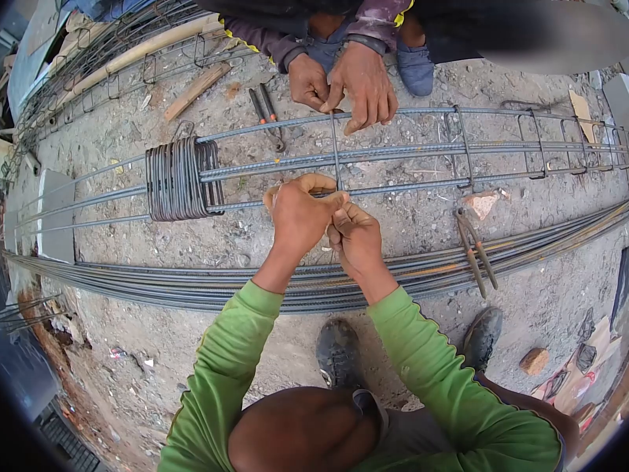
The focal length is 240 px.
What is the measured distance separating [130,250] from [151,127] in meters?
0.41

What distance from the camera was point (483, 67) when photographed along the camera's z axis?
0.47 meters

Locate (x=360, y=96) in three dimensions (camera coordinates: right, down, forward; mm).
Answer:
(63, -192, 290)

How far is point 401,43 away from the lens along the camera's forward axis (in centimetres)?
42.5

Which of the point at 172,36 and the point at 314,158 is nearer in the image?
the point at 314,158

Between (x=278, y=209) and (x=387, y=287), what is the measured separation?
200mm

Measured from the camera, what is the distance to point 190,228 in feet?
1.96

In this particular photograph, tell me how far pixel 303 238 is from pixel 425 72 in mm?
566

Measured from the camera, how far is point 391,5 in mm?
218

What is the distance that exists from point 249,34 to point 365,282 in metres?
0.50

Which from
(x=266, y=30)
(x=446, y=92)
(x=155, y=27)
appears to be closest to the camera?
(x=266, y=30)

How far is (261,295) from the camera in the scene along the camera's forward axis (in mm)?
295

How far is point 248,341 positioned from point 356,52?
0.42 m

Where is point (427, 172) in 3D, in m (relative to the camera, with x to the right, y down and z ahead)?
(0.278, -0.151, 0.534)

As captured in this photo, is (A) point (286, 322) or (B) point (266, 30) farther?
(A) point (286, 322)

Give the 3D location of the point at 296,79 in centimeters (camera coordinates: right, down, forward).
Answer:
(-3.5, -26.4, 34.8)

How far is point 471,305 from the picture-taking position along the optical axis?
20.29 inches

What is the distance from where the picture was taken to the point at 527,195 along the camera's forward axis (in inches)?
18.74

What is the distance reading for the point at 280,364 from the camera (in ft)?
1.84

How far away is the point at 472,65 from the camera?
47.8 cm

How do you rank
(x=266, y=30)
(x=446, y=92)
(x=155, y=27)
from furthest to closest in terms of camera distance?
(x=155, y=27) > (x=446, y=92) > (x=266, y=30)

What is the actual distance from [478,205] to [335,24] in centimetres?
55.8

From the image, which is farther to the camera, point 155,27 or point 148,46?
point 155,27
